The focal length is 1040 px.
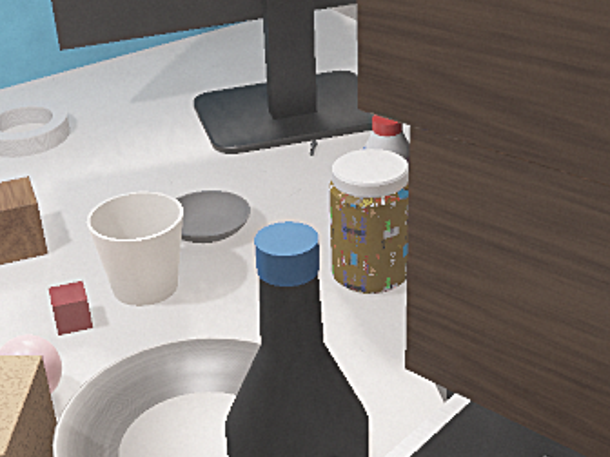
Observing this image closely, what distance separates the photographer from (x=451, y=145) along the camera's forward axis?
0.374 m

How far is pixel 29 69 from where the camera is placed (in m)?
1.428

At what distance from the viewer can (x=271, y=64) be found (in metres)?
1.232

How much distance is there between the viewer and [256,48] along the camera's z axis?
4.910 feet

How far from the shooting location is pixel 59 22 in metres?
1.161

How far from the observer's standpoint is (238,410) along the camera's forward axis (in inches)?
20.82

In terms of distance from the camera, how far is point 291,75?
1.247 m

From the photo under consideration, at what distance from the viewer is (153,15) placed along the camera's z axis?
1.189m

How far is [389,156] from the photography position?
944 millimetres
